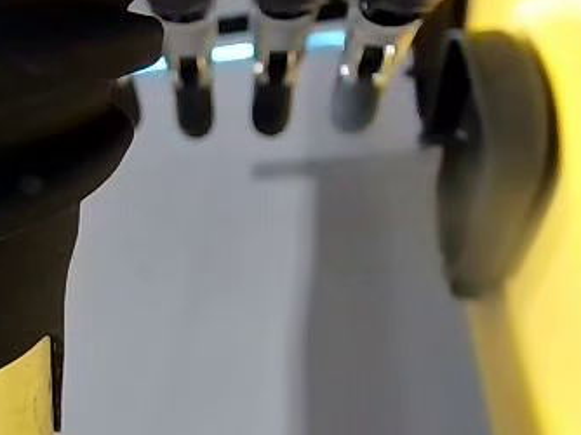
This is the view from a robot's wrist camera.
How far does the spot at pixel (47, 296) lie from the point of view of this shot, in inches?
3.2 in

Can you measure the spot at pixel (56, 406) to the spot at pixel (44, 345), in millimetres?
20 mm

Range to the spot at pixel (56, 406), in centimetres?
9.8 cm

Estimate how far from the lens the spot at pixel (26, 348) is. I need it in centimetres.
8.3 cm

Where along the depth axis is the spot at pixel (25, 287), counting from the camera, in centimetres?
7.5 cm

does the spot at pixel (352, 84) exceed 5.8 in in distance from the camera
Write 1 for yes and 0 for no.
1

